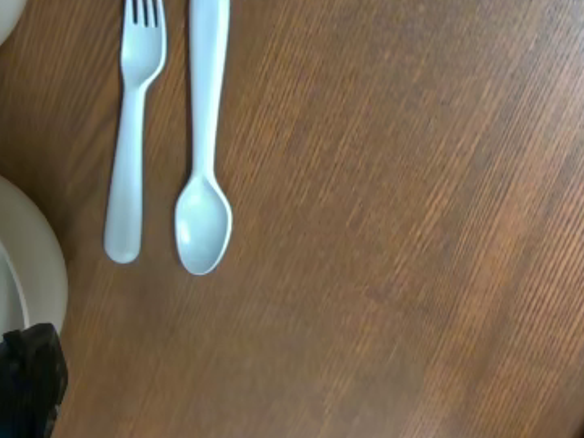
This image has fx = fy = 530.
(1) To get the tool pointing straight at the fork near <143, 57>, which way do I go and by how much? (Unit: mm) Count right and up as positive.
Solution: (-97, 3)
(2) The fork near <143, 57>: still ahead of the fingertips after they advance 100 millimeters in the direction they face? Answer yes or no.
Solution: yes
